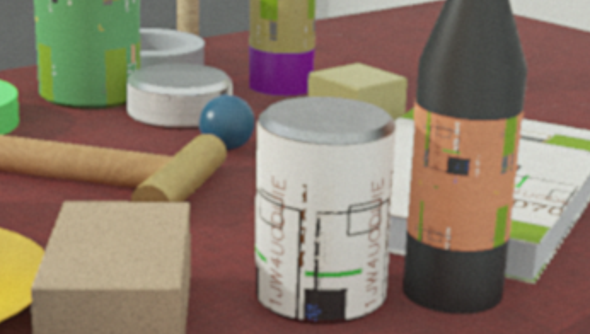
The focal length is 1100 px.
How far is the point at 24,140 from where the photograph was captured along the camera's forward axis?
79.7 cm

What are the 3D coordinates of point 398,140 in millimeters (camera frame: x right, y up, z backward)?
(77, 20, -824)

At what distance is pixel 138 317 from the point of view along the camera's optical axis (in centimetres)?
54.1

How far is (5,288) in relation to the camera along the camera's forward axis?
0.615 m

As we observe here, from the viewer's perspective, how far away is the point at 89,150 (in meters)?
0.783

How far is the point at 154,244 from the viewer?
0.583 meters

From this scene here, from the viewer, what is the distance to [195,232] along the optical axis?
0.717 meters

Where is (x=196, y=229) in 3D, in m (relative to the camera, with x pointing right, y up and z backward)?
(-0.063, -0.040, -0.722)

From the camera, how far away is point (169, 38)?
1.121m

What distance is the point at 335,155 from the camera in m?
0.564

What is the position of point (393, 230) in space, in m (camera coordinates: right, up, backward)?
(0.062, -0.040, -0.693)

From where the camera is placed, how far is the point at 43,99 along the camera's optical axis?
3.209ft
